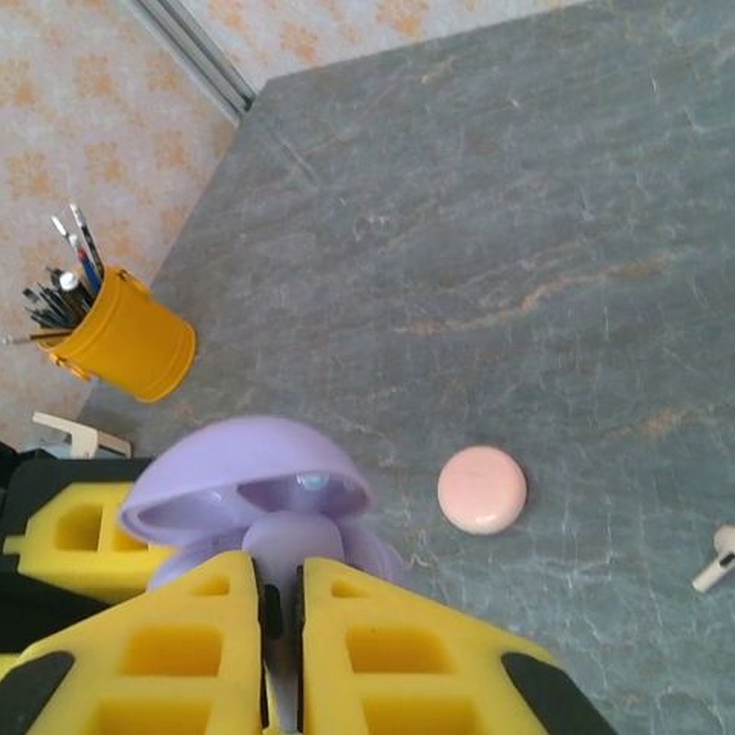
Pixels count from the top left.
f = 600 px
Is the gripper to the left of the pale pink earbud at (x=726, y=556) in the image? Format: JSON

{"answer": true}

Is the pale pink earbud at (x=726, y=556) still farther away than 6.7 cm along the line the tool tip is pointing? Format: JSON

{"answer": true}

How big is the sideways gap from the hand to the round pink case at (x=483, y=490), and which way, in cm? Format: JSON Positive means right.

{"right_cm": 10.8}

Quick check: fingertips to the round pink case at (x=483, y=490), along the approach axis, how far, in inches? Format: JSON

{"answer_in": 7.7}

